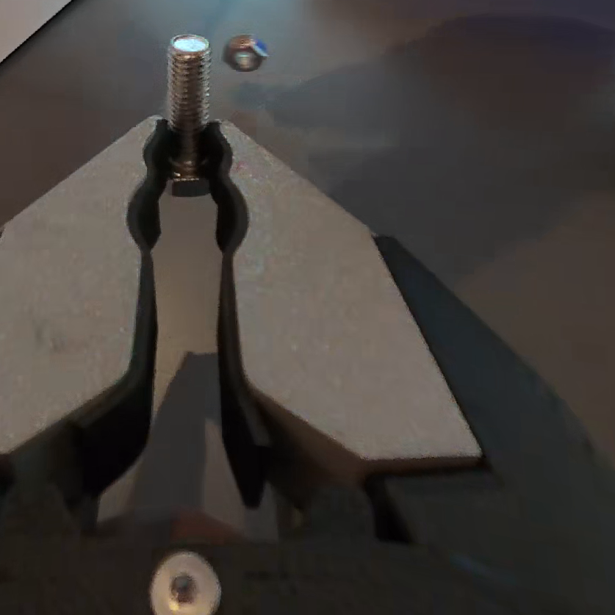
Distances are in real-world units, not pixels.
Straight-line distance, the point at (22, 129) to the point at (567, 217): 21.9 cm.
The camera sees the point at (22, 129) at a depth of 22.2 cm.
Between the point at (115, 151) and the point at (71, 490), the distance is 6.3 cm.
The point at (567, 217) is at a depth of 24.3 cm.
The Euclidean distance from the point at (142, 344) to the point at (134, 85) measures 20.6 cm.
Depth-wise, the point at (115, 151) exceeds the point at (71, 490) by 3.4 cm.
